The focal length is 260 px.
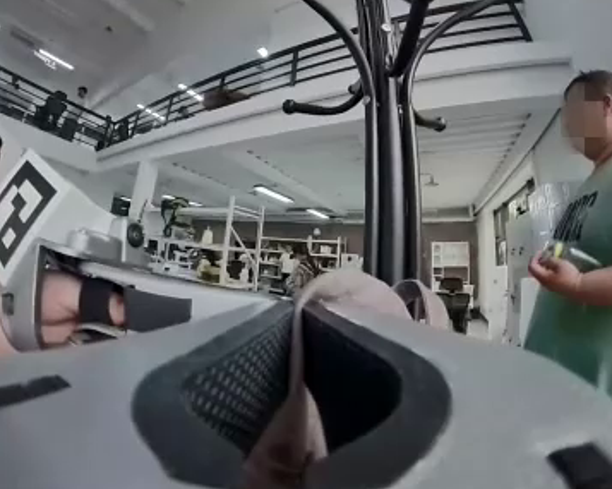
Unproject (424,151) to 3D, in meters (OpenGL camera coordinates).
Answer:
(1.573, 1.151, -3.092)

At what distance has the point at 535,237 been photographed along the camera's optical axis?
5.683 feet

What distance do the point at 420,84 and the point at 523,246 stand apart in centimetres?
170.4

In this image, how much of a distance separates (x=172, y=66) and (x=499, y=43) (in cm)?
575.5

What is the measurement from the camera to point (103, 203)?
5.990 m

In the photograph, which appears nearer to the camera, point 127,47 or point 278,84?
point 278,84

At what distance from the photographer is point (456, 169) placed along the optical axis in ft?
11.738

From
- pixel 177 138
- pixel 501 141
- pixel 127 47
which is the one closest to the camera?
pixel 501 141

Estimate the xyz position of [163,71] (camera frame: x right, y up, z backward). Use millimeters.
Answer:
(-3201, 3666, -4408)

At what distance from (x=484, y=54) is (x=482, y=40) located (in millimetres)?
501

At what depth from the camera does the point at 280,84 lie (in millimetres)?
2798

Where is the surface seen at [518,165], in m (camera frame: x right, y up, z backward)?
(2.810, 0.870, -2.775)

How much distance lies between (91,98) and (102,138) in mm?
2501

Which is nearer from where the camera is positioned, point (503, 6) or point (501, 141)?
point (503, 6)

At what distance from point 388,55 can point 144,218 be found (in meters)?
4.256

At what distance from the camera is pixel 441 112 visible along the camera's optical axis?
5.841 feet

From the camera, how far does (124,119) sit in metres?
4.813

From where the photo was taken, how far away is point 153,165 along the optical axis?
370.6 cm

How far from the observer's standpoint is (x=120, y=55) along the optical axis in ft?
15.513

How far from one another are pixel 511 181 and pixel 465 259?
101.60 inches

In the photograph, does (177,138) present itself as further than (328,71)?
Yes

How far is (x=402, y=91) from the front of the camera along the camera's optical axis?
0.251 metres

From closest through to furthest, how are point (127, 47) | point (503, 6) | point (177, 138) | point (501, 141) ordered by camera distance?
point (503, 6) → point (501, 141) → point (177, 138) → point (127, 47)
